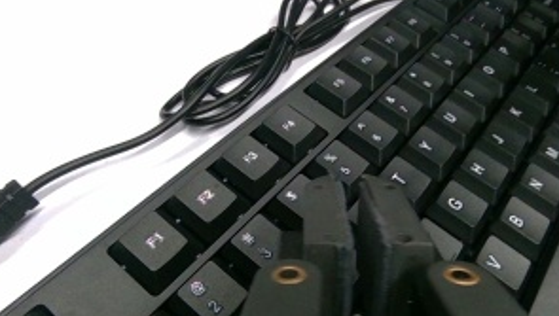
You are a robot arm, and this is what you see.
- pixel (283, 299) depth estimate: 6.3 centimeters
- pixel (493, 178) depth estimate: 13.4 centimeters
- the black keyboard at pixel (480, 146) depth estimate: 14.3 centimeters
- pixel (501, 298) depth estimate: 6.0 centimeters
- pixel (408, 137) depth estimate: 14.7 centimeters
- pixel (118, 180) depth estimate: 14.8 centimeters
